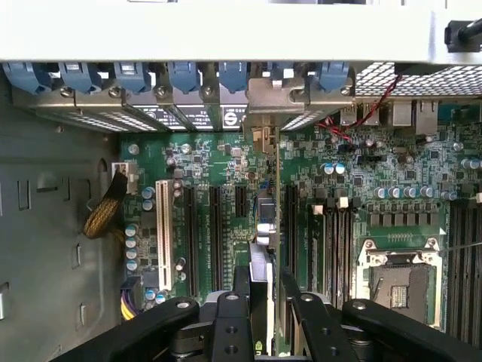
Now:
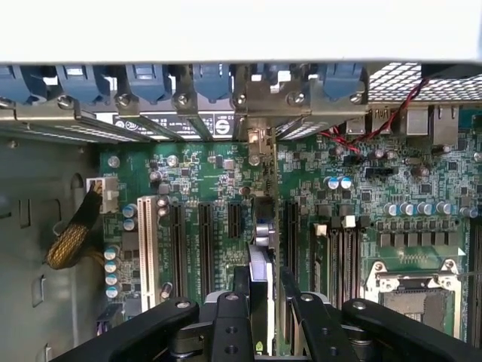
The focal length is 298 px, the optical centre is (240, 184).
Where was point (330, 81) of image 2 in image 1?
[325, 77]
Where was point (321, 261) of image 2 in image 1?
[318, 237]
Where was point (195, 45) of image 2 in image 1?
[229, 49]
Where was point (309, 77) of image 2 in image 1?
[308, 74]
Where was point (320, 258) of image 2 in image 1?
[317, 234]
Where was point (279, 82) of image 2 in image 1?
[284, 79]
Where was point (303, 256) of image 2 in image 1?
[301, 234]
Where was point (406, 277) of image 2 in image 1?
[393, 253]
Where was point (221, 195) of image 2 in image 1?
[229, 179]
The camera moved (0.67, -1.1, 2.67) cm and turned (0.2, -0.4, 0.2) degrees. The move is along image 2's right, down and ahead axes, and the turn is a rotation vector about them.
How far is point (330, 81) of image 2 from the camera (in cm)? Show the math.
Match in image 1: (325, 77)
Lens distortion: small
With the camera's turn undone = (325, 77) rotated by (-0.2, 0.4, -0.2) degrees = (327, 78)
Parallax in x = 327 - 330 = -3 px, too small to triangulate
Depth ≈ 9.2 cm
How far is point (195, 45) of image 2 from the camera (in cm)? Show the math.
Match in image 1: (229, 49)
Lens distortion: small
With the camera's turn undone = (229, 49) rotated by (-0.2, 0.4, -0.2) degrees = (231, 50)
Parallax in x = 231 - 195 = 36 px
Pixels from centre = 231 - 240 = -9 px
Depth = (focal length × move right - pixels from centre × move ahead) / parallax = (298 × 0.67 - (-9) × 2.67) / 36 = (199.66 - (-24.03)) / 36 = 223.69 / 36 = 6.2 cm
